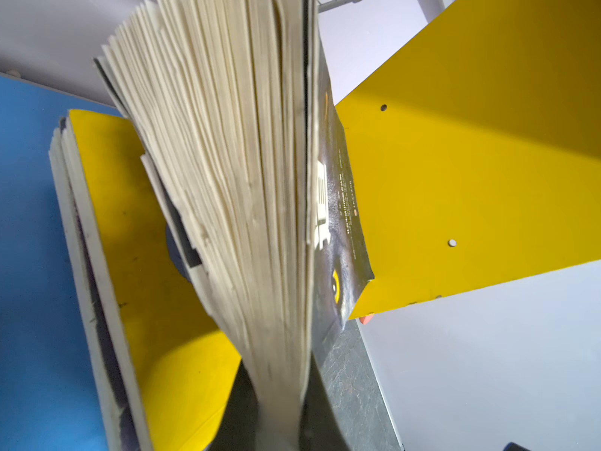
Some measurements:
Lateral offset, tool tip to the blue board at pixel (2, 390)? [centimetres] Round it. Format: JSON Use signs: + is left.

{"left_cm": 11}

